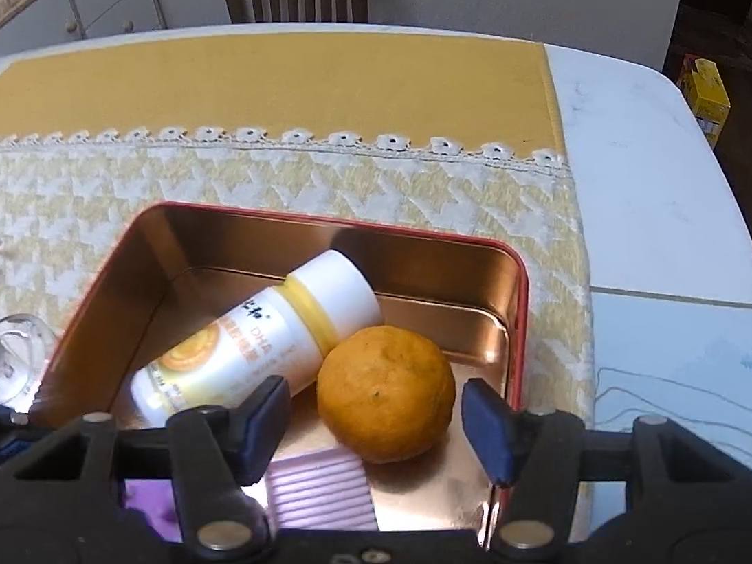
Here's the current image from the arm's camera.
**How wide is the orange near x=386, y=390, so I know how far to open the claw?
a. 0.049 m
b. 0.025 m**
a

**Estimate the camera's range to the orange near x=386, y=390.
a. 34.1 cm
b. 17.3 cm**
b

